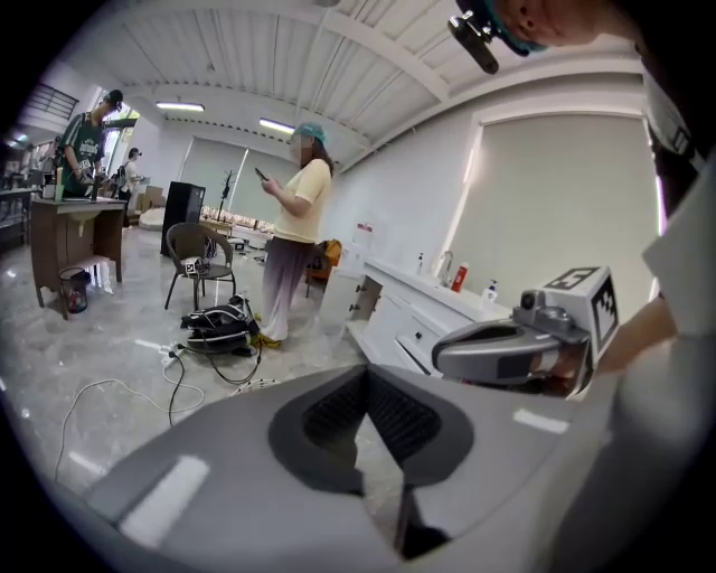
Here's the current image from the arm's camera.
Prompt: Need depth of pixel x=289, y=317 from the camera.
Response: Pixel x=289, y=317 sits about 1.52 metres away.

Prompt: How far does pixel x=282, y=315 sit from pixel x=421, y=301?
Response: It comes to 0.82 metres.

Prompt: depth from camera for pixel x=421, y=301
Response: 0.81 metres.

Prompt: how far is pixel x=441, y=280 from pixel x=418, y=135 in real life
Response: That's roughly 2.05 metres.

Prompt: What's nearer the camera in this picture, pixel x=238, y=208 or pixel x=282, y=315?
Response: Pixel x=282, y=315 is nearer.

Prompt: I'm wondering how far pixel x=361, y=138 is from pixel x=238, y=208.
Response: It comes to 3.49 metres.

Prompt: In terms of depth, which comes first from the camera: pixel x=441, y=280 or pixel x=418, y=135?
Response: Going with pixel x=441, y=280.

